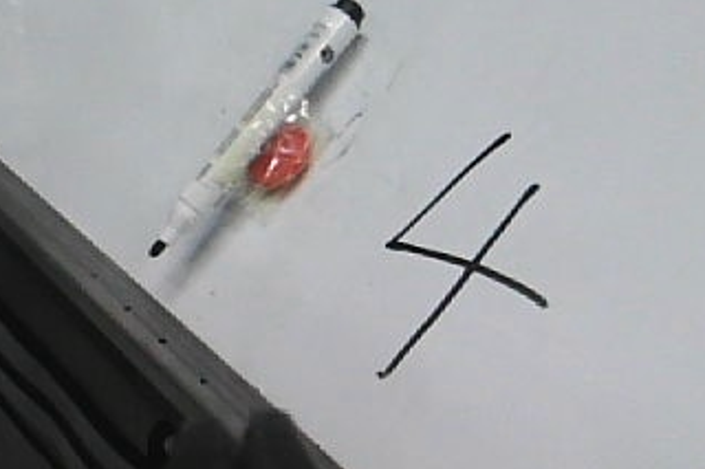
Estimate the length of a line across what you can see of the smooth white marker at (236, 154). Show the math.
True span ≈ 13.4 cm
Edges: (158, 254), (355, 5)
Span in pixels = √((355 − 158)² + (254 − 5)²) = 318 px
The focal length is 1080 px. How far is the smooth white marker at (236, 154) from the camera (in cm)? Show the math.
Depth = focal length × true span ÷ span in pixels = 1080 × 13.4 ÷ 318 = 45.5 cm
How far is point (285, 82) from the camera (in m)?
0.45
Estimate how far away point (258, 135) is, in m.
0.45
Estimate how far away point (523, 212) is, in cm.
35.6
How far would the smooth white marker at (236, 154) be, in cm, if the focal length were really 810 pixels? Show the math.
Depth = focal length × true span ÷ span in pixels = 810 × 13.4 ÷ 318 = 34.1 cm
